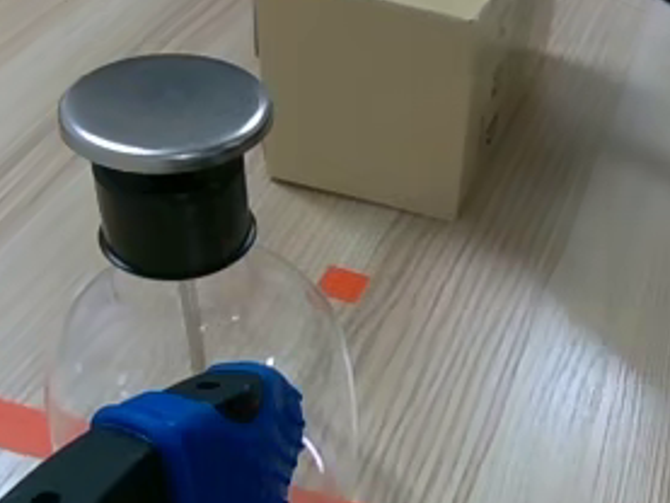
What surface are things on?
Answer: They are on a light surface with a wood-grain pattern and some orange-red markings.
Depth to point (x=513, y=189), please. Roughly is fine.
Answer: about 0.46 m
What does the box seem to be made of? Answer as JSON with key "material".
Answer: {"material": "cardboard"}
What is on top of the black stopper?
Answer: A round, silver-coloured disc is on top of the black stopper.
